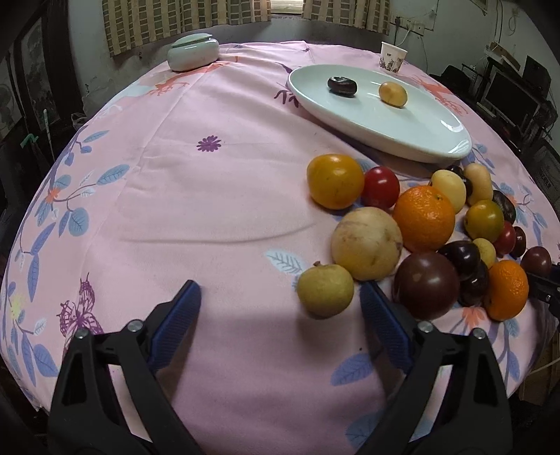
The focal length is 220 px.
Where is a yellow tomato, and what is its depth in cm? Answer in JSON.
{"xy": [335, 177], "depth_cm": 12.8}
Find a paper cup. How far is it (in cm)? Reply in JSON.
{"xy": [393, 56], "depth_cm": 35.7}
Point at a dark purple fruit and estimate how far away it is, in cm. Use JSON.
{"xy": [341, 86], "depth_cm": 24.4}
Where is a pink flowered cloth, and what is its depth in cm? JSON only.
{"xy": [183, 180], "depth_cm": 16.5}
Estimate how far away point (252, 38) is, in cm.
82.7
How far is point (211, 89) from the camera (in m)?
0.283
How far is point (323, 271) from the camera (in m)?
0.103
